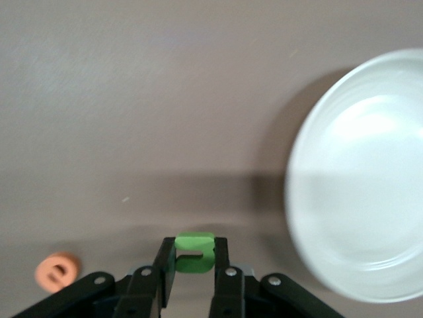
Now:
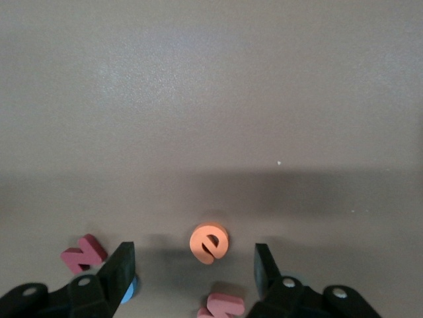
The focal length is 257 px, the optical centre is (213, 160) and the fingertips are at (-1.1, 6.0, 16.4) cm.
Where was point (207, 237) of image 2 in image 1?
[54, 268]
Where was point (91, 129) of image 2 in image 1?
out of view
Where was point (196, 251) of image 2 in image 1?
[41, 281]
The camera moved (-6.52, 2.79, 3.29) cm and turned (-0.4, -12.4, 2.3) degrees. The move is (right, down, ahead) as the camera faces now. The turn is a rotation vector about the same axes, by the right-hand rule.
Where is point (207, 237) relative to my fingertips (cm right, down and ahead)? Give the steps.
Match in image 1: (54, 268)
Lens distortion: small
Without the rotation = (54, 268) rotated by (0.4, 12.4, -2.3) degrees = (127, 260)
Disparity in x = 127 − 207 = -80 px
Pixels from centre = 127 − 213 = -86 px
Depth = (focal length × move right − pixels from centre × move ahead) ÷ disparity = (257 × (-6.52) − (-86) × 3.29) ÷ (-80) = (-1675.64 − (-282.94)) ÷ (-80) = -1392.7 ÷ (-80) = 17.4 cm
Right of the camera = (x − centre x) × depth ÷ focal length = (207 − 213) × 17.4 ÷ 257 = -0.4 cm
Down from the camera = (y − centre y) × depth ÷ focal length = (237 − 160) × 17.4 ÷ 257 = 5.2 cm
Offset = (right, down, depth) − fingertips = (-0.4, 5.2, 17.4) − (-1.1, 6.0, 16.4) = (0.7, -0.8, 1.0) cm
If I closed now, would that point be between the fingertips? maybe
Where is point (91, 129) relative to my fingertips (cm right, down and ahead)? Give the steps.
Match in image 1: out of view, so can't triangulate
Estimated depth ≈ 17.3 cm
Right of the camera = (x − centre x) × depth ÷ focal length = (91 − 213) × 17.3 ÷ 257 = -8.2 cm
Down from the camera = (y − centre y) × depth ÷ focal length = (129 − 160) × 17.3 ÷ 257 = -2.1 cm
Offset = (right, down, depth) − fingertips = (-8.2, -2.1, 17.3) − (-1.1, 6.0, 16.4) = (-7.1, -8.1, 0.9) cm
If I closed now, would that point be between the fingertips? no
